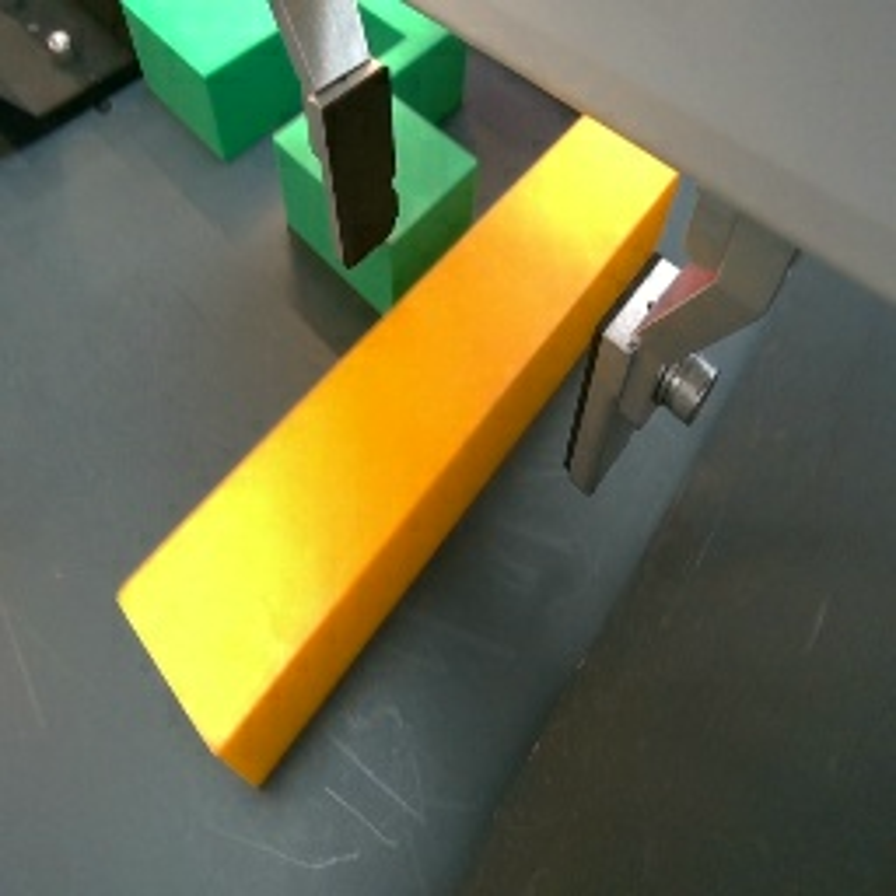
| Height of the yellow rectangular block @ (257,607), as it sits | 1.4 in |
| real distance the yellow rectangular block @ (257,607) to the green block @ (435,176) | 5.0 in |
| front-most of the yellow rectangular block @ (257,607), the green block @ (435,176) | the yellow rectangular block |
